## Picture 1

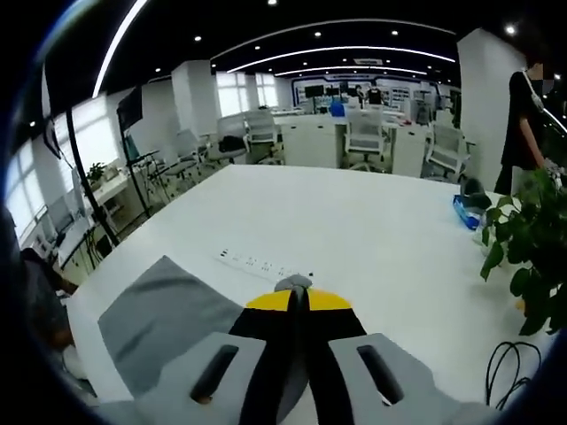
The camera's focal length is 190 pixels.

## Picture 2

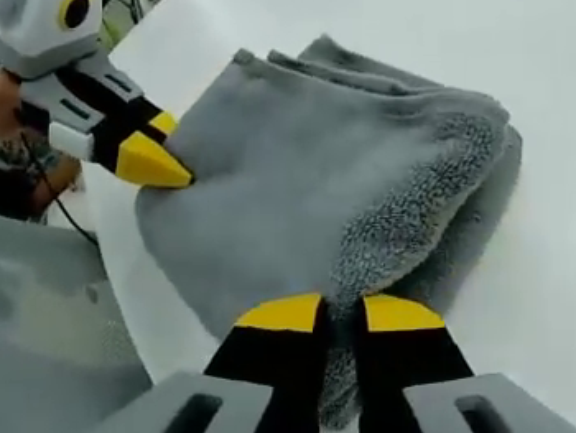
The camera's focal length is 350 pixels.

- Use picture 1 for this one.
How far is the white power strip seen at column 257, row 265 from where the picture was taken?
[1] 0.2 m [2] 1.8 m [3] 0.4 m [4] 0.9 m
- 3
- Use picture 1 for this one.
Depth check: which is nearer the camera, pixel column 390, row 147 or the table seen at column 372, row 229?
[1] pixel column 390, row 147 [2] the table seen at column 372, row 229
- 2
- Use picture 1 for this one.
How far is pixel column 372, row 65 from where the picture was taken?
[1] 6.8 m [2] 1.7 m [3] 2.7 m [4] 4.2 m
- 4
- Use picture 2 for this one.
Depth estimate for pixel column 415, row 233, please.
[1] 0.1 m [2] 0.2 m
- 1
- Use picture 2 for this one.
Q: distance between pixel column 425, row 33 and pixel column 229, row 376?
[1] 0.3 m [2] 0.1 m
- 1
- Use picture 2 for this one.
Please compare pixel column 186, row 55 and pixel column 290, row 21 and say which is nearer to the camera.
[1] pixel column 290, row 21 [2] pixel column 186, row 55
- 1
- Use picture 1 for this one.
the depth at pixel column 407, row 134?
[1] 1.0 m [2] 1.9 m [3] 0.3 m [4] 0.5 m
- 2
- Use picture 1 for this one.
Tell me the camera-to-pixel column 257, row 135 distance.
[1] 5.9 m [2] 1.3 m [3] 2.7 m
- 3
